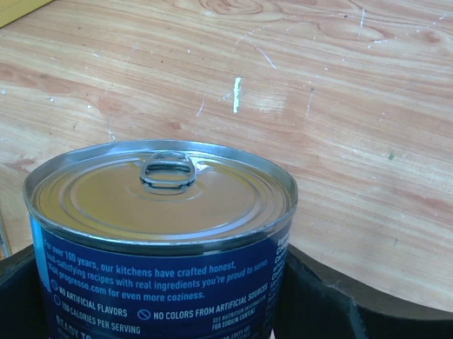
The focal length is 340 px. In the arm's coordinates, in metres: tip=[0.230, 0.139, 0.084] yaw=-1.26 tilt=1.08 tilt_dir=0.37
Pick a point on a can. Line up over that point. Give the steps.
Can: pixel (161, 235)
Where the gripper would land: (164, 242)
Error right in the image ~ 0.009 m
Error up in the image ~ -0.003 m
Image right, in the arm's axes = (cos(yaw), sin(yaw)) = (cos(-1.26), sin(-1.26)) = (0.306, -0.952)
Image up, in the arm's axes = (-sin(yaw), cos(yaw)) = (0.952, 0.306)
Move = error right * image right + error up * image up = 0.009 * (0.306, -0.952) + (-0.003) * (0.952, 0.306) = (0.000, -0.009) m
Target = tip + move = (0.230, 0.139) + (0.000, -0.009) = (0.230, 0.130) m
Distance to move = sqrt(0.000**2 + (-0.009)**2) = 0.009 m
Lined up to begin with (within 0.02 m)? 0.009 < 0.02, so yes
